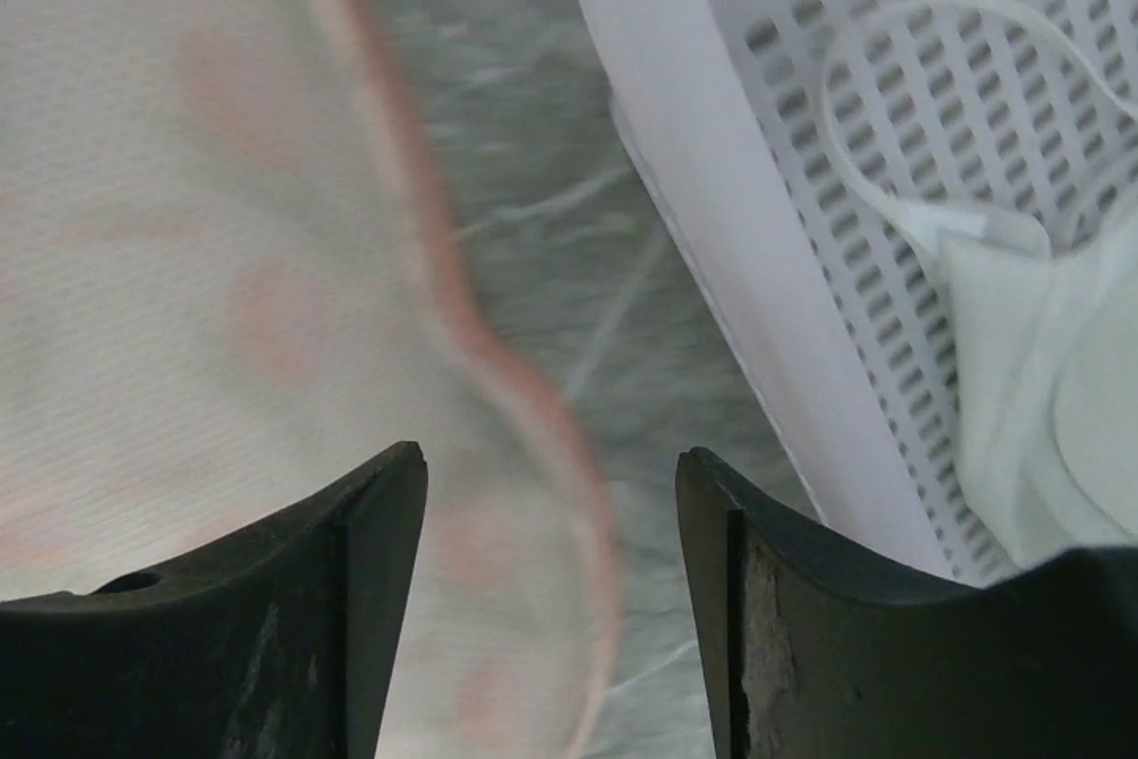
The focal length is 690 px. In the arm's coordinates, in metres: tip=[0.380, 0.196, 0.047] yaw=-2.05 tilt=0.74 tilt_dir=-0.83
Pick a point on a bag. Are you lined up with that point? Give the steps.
Bag: at (1092, 323)
Spot straight below the gripper: (514, 421)
Gap right in the image ≈ 0.199 m
Gap up in the image ≈ 0.020 m
Image right, in the arm's axes = (cos(yaw), sin(yaw)) = (cos(-2.05), sin(-2.05)) = (-0.461, -0.887)
Image up, in the arm's axes = (-sin(yaw), cos(yaw)) = (0.887, -0.461)
Move = gap right * image right + gap up * image up = 0.199 * (-0.461, -0.887) + 0.020 * (0.887, -0.461) = (-0.074, -0.186) m
Goal = tip + move = (0.380, 0.196) + (-0.074, -0.186) = (0.306, 0.010) m
Length of the move = sqrt((-0.074)^2 + (-0.186)^2) = 0.200 m
Lined up (within 0.02 m)? 0.200 >= 0.02, so no
